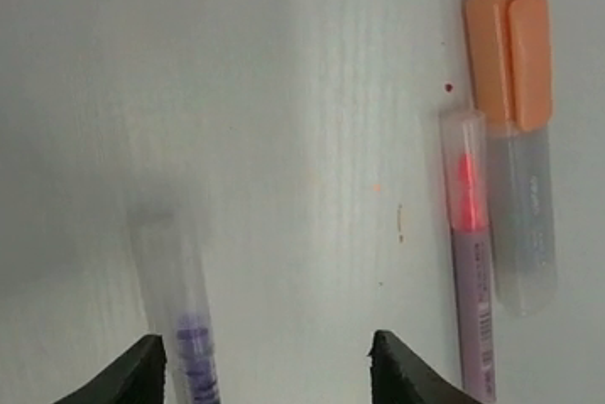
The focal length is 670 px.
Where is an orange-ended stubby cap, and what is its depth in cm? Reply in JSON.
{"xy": [507, 26], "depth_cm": 19.5}
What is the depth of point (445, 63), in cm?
20.4
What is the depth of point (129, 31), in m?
0.157
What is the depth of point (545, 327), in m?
0.272
